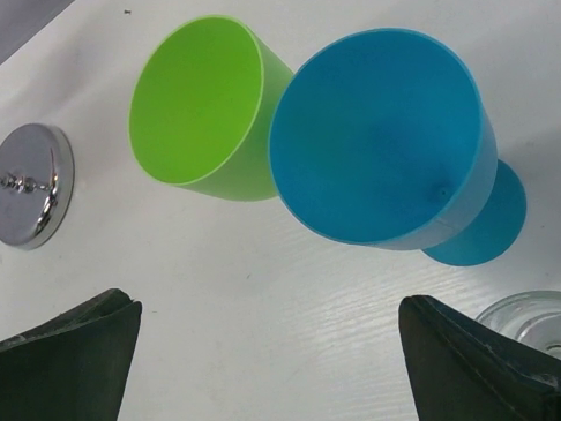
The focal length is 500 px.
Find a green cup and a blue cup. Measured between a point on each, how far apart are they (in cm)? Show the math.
Green cup: at (212, 81), depth ~ 26.6 cm
Blue cup: at (393, 179), depth ~ 26.3 cm
Offset in the image plane ~ 10.9 cm
Depth offset = 26.6 - 26.3 = 0.3 cm
Distance = sqrt(offset in the image plane**2 + depth offset**2) = sqrt(10.9**2 + 0.3**2) = 10.9 cm
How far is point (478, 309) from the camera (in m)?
0.309
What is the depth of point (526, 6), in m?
0.316
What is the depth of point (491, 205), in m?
0.308
